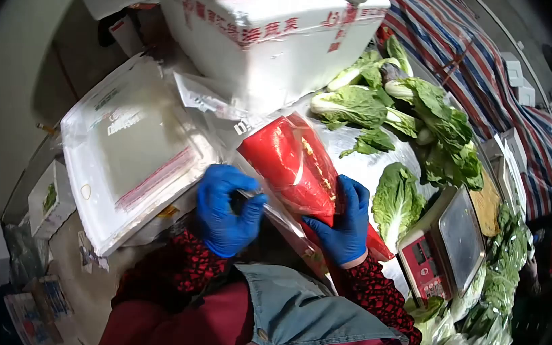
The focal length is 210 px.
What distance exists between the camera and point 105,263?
3.337ft

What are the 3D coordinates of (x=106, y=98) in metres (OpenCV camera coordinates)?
(-0.608, -0.278, 0.524)

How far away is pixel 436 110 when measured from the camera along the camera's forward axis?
491 millimetres

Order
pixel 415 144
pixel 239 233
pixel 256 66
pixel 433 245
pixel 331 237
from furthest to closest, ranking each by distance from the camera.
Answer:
pixel 415 144 > pixel 433 245 > pixel 256 66 > pixel 331 237 > pixel 239 233

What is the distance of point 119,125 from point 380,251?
774mm

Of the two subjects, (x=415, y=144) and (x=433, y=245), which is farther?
(x=415, y=144)

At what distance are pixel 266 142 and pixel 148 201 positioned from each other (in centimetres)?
36.1

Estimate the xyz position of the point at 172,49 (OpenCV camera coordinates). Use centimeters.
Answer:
(-40.8, -50.3, 65.1)

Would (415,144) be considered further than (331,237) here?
Yes

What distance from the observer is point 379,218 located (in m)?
0.527

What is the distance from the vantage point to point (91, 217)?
16.20 inches

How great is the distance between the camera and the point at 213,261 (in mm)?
254

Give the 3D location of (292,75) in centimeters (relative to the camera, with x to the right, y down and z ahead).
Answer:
(4.0, -22.7, 44.8)

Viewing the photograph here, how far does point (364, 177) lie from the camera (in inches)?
22.00

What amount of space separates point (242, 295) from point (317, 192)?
0.589 feet

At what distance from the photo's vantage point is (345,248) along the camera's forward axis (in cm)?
28.5

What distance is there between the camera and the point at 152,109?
0.527 meters

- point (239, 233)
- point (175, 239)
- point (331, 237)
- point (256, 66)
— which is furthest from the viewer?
point (256, 66)

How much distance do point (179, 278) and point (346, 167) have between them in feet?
1.601

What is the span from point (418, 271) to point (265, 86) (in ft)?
2.174

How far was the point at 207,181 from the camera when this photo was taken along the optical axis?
0.213m

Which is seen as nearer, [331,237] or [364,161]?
[331,237]

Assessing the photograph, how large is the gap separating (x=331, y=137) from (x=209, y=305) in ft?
1.728
